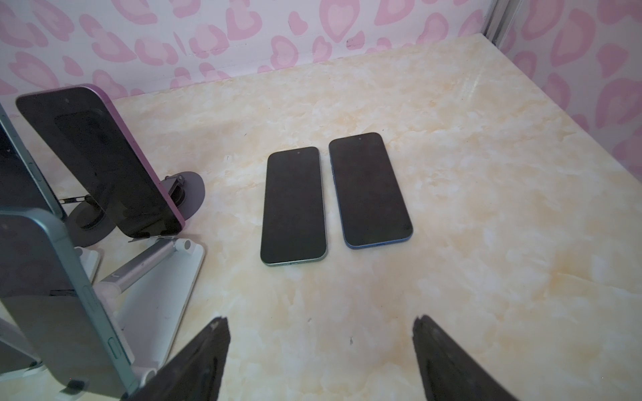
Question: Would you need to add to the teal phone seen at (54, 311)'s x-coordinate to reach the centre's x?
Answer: yes

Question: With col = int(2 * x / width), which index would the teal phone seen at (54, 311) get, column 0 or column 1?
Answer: column 0

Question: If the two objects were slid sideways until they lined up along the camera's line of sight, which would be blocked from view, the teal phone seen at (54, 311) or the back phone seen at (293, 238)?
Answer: the back phone

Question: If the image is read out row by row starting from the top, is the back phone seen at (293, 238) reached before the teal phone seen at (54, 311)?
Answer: yes

